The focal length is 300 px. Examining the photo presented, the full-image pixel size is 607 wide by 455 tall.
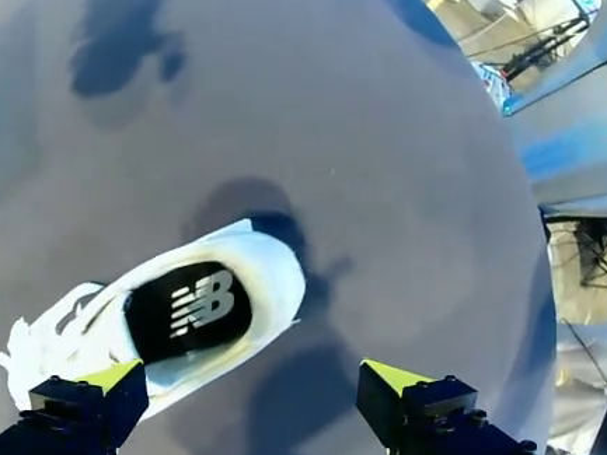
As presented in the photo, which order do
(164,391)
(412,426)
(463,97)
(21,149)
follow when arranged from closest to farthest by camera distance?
(412,426)
(164,391)
(21,149)
(463,97)

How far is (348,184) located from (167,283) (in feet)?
0.543

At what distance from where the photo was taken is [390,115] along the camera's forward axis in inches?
10.49

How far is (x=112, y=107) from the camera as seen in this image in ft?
0.740

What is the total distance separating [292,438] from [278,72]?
1.124 ft

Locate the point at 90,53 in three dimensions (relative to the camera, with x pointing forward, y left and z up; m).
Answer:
(0.225, 0.224, 0.206)

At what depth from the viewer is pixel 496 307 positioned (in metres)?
0.269

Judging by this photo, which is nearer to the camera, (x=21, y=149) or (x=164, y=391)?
(x=164, y=391)

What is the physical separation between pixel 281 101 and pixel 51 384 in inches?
10.20

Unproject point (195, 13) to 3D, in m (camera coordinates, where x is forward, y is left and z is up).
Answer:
(0.248, 0.104, 0.241)

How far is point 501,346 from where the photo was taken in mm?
267

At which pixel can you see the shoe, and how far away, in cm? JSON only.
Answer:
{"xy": [175, 319], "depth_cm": 18.3}

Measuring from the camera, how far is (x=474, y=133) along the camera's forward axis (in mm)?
283

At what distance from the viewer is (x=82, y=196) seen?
0.701 ft

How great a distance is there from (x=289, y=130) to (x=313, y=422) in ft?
0.856

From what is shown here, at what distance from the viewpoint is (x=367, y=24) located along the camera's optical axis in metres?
0.277

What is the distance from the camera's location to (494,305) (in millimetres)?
268

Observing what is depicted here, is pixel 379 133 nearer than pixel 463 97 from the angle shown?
Yes
